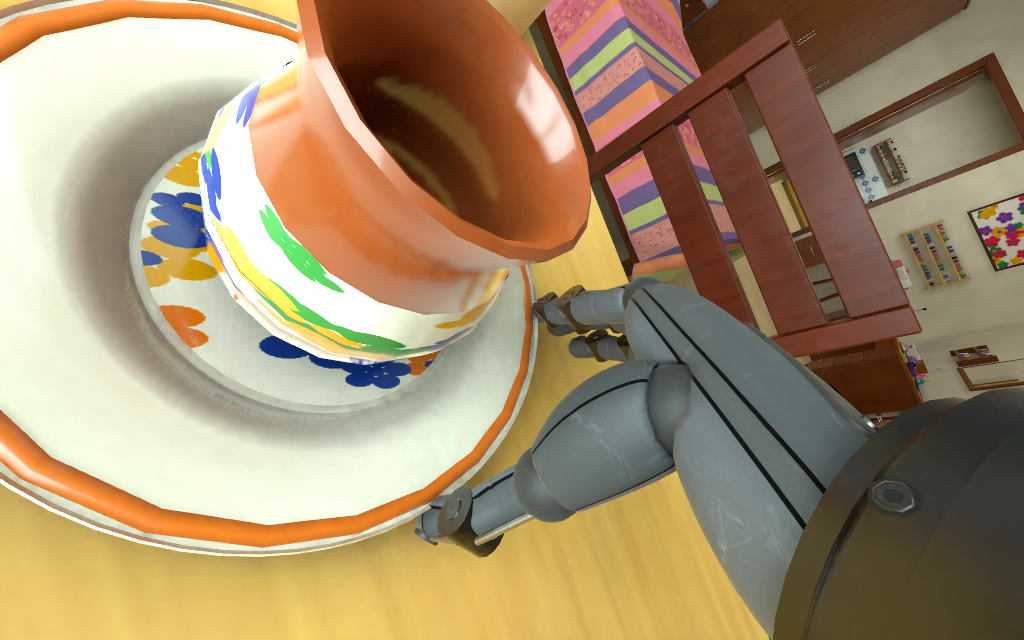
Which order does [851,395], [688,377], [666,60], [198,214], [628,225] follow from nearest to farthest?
[688,377] < [198,214] < [628,225] < [666,60] < [851,395]

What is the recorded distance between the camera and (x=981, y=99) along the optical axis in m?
6.38

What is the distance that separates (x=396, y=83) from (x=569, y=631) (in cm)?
21.2

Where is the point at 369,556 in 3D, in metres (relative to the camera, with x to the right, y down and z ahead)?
(-0.045, 0.074, 0.121)

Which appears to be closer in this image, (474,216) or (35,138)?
(35,138)

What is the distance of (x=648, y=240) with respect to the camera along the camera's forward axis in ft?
5.72

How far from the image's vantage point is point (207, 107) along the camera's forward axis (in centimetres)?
11.9

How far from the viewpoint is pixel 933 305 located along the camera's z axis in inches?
189.07

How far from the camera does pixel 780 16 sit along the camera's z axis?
3296mm

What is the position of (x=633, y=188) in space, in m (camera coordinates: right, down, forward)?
(0.554, -0.599, 1.759)

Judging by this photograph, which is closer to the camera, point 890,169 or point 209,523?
point 209,523

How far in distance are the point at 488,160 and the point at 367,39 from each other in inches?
1.76

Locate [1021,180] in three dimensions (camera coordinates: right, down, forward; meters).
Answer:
(5.538, -1.516, 4.194)

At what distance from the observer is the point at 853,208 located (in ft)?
1.76

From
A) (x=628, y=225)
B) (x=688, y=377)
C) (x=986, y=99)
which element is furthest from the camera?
(x=986, y=99)

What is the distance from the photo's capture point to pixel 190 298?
0.10 m

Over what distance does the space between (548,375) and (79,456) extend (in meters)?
0.16

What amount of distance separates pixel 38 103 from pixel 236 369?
0.07 metres

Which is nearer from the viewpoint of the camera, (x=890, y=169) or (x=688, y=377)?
(x=688, y=377)

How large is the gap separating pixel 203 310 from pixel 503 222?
88 millimetres

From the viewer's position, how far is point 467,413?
0.14 metres

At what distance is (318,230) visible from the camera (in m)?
0.07

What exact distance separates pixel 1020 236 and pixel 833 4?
3.54 m
